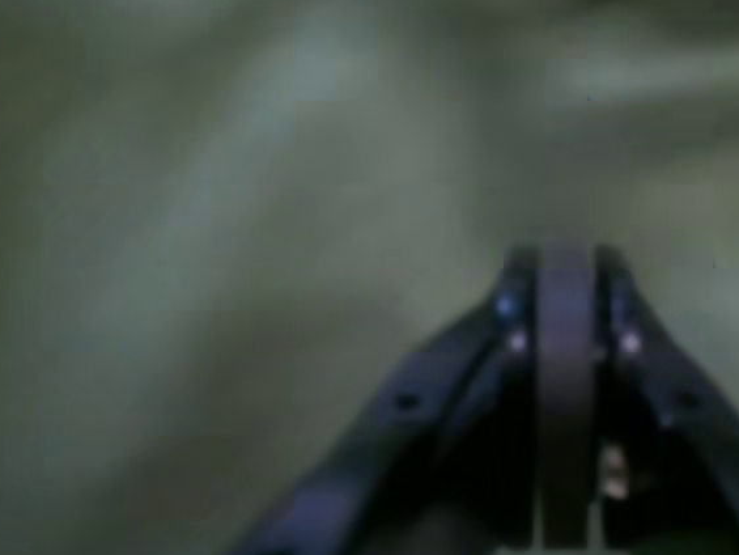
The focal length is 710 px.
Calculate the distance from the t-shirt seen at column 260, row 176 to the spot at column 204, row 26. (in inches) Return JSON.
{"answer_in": 1.4}
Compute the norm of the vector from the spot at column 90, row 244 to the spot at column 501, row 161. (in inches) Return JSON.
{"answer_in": 3.5}
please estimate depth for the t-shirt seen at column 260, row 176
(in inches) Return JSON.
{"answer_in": 6.7}
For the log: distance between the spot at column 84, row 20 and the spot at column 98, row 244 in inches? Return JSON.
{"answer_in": 2.0}
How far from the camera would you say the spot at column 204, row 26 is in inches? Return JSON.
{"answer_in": 7.0}
